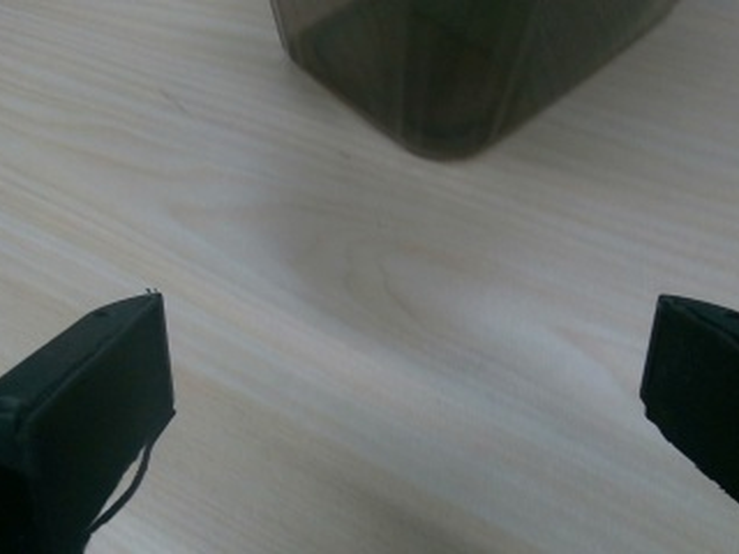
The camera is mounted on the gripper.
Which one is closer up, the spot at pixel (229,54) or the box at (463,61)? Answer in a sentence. For the spot at pixel (229,54) versus the box at (463,61), closer to the camera is the box at (463,61).
